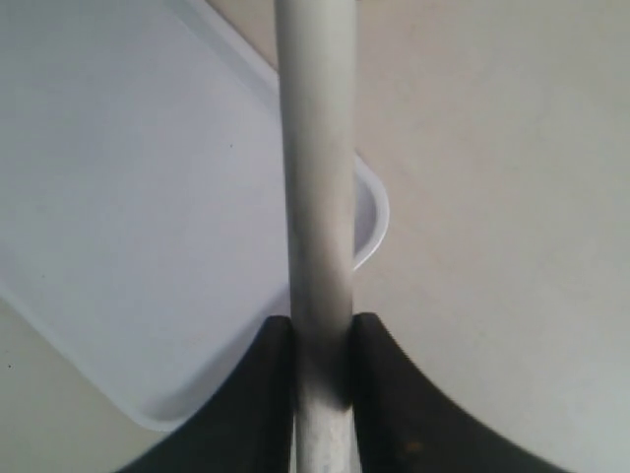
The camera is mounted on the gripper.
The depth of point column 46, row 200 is 27.2 cm.
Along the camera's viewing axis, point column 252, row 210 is 26.3 cm out.
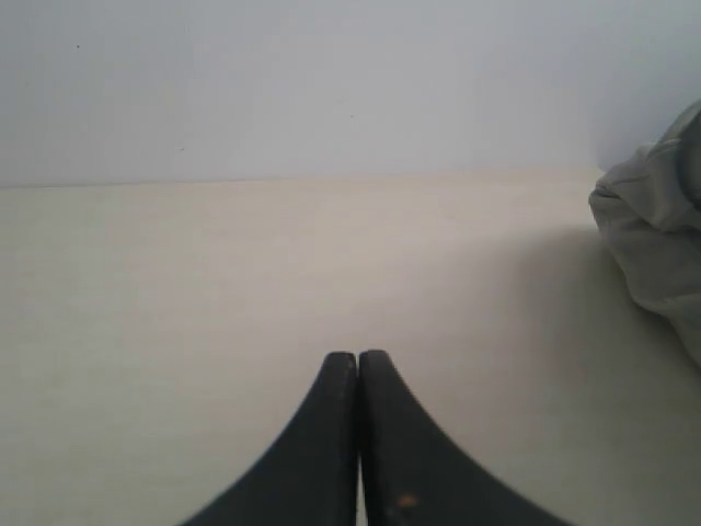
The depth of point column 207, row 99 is 64.0 cm.
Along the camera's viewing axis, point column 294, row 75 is 63.4 cm out.
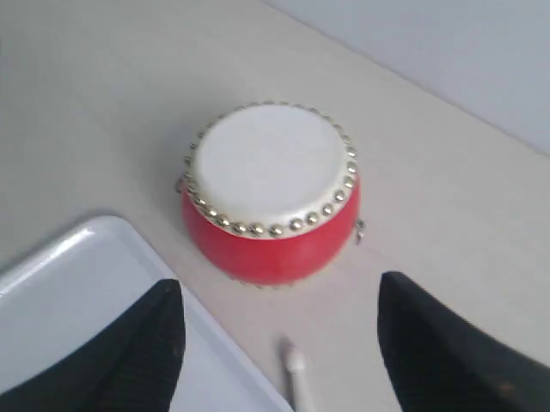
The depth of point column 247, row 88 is 48.8 cm.
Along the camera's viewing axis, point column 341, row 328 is 32.8 cm out.
